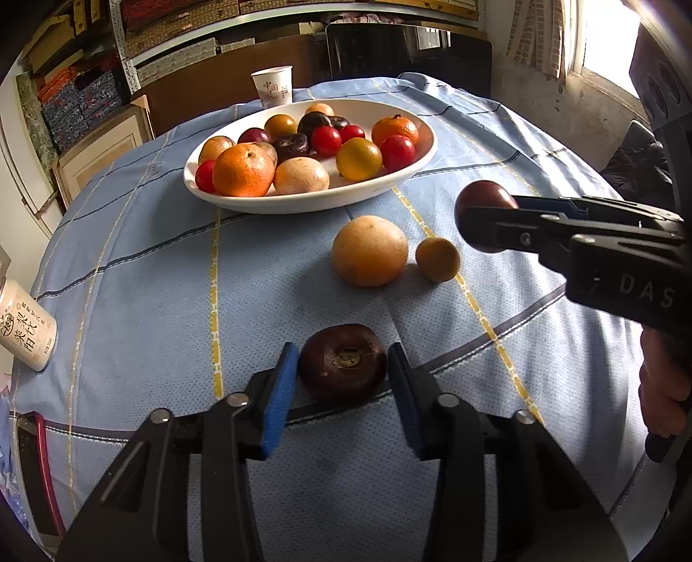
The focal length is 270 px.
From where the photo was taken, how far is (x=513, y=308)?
0.146 meters

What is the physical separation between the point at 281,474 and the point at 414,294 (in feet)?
0.409

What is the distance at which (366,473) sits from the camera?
0.099 m

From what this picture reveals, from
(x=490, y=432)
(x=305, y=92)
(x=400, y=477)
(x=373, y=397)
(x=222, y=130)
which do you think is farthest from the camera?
(x=305, y=92)

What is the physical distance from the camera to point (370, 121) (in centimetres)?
29.4

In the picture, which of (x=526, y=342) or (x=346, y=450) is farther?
(x=526, y=342)

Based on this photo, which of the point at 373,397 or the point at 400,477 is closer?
the point at 400,477

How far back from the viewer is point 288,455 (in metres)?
0.106

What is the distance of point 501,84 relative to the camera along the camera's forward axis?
1042mm

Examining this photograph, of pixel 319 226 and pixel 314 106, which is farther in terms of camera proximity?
pixel 314 106

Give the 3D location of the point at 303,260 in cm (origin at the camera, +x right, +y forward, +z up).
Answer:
(-2.6, 17.7, 1.6)

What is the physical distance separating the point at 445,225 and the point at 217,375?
0.619 ft

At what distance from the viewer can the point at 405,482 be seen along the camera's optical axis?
0.094 meters

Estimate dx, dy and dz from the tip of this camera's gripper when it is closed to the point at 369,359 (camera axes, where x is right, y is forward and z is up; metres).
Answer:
(0.012, -0.014, 0.001)

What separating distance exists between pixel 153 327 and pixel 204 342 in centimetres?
5.0

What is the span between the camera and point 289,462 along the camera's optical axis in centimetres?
10.4

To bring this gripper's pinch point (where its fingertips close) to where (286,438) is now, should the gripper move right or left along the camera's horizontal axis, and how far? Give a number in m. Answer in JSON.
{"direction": "left", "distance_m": 0.027}

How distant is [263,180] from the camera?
17.5 cm

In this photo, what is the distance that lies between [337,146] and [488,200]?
0.173 metres

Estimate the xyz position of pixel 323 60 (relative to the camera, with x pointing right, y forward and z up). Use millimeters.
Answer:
(-87, 891, 1021)

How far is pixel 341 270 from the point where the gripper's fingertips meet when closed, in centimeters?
4.9

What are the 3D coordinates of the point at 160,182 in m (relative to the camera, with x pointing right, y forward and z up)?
(-0.247, 0.281, 0.140)

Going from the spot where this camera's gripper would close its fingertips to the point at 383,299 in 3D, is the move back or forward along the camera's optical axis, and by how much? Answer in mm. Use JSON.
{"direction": "forward", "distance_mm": 26}

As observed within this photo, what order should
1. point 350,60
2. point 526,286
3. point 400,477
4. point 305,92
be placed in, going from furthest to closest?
point 350,60 → point 305,92 → point 526,286 → point 400,477

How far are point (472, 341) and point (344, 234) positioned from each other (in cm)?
9.7

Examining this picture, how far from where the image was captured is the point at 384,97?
1.368ft
